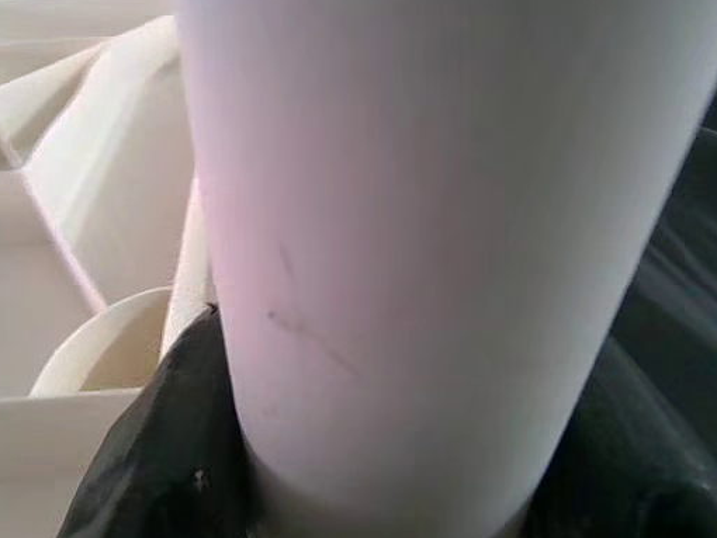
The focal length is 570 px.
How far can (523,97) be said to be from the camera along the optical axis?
1.67 inches

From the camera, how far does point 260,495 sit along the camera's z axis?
64 mm

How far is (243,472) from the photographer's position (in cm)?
6.5

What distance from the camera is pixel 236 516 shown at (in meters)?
0.063

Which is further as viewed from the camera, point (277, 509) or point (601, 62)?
point (277, 509)

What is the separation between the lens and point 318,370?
0.051 meters

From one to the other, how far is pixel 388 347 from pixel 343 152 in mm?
17

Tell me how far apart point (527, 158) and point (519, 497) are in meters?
0.037

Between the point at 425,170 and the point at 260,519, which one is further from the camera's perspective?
the point at 260,519

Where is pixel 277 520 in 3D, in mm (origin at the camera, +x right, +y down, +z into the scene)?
(-9, 29, 64)

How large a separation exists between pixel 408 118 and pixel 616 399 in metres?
0.039

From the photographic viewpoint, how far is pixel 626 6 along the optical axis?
0.131 ft

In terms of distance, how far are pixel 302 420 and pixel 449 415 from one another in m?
0.014

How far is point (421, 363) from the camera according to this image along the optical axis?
5.0 centimetres

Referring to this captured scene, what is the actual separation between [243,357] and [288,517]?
0.066 feet

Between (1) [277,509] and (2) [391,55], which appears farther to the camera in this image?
(1) [277,509]

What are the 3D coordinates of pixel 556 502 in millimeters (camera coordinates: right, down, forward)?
(21, 25, 62)

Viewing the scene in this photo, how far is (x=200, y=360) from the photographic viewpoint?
0.067m

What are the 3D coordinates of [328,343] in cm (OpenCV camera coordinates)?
(-0.3, 0.7, 5.0)

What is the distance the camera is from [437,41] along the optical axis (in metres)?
0.040
